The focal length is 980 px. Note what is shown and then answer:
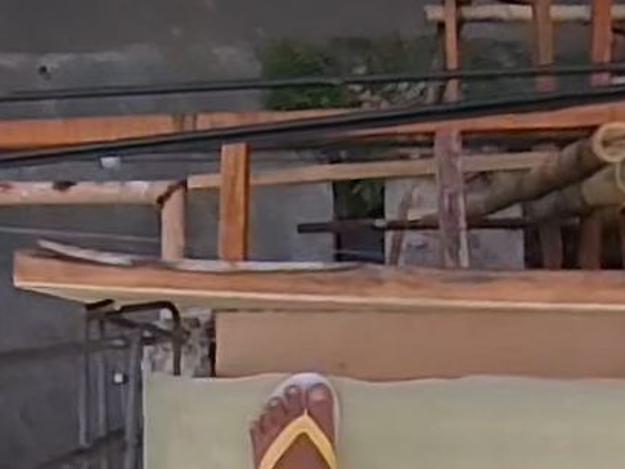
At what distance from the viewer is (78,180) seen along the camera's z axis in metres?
2.620

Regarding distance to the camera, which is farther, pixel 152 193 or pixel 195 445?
pixel 152 193

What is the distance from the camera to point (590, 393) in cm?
120.0

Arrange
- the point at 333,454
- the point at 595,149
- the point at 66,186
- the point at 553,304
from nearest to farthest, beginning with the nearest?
the point at 553,304, the point at 333,454, the point at 595,149, the point at 66,186

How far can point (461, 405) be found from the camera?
4.058 feet

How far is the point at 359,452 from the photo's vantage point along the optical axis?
127.3cm

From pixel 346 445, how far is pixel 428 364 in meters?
0.385

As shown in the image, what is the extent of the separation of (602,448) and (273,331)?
1.987ft

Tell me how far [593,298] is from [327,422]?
37.1cm

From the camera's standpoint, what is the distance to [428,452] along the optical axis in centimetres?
124.7

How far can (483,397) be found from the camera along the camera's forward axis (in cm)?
123.0

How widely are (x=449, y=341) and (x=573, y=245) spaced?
1150 mm

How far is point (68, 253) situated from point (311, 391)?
1.182 ft

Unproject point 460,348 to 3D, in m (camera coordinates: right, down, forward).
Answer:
(0.241, 0.187, 1.617)

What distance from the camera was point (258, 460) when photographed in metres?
1.274

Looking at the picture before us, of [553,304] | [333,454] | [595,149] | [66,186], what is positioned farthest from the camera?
[66,186]

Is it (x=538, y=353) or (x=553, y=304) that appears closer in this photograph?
(x=553, y=304)

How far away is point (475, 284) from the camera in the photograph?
1126mm

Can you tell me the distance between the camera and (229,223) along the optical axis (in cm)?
164.0

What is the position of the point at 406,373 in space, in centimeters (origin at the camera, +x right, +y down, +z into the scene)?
(15.5, 23.0, 162.6)

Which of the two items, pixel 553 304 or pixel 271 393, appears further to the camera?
pixel 271 393

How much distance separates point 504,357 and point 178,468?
1.974 feet

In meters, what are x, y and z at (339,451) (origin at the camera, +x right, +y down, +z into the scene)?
(0.035, 0.283, 1.273)
